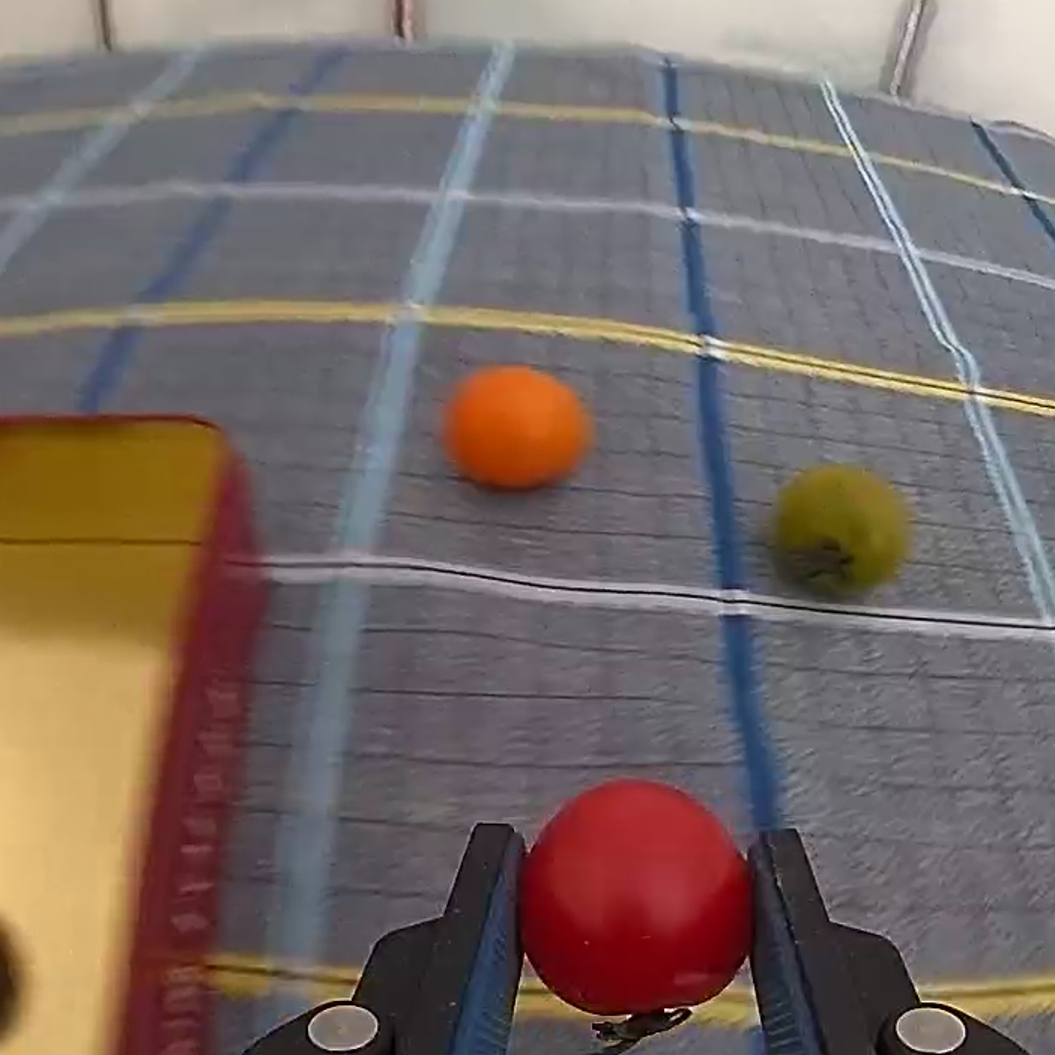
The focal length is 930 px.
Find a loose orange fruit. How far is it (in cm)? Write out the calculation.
Position in the image: (520, 424)
Edge pixels: (441, 429), (592, 429)
Span in the image = 592 - 441 = 151 px
Physical span ≈ 4.3 cm
Depth = focal length * physical span / span in the image = 930 * 4.3 / 151 = 26.5 cm
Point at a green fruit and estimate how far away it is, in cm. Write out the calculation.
Position in the image: (842, 526)
Edge pixels: (765, 531), (912, 531)
Span in the image = 912 - 765 = 147 px
Physical span ≈ 4.0 cm
Depth = focal length * physical span / span in the image = 930 * 4.0 / 147 = 25.3 cm
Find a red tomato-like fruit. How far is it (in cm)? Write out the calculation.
Position in the image: (636, 902)
Edge pixels: (559, 809), (709, 1000)
Span in the image = sqrt((709 - 559)^2 + (1000 - 809)^2) = 243 px
Physical span ≈ 2.9 cm
Depth = focal length * physical span / span in the image = 930 * 2.9 / 243 = 11.1 cm
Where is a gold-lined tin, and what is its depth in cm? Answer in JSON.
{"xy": [56, 649], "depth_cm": 20.9}
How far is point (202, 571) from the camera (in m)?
0.172
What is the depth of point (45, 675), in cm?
20.4
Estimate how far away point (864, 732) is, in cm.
22.9
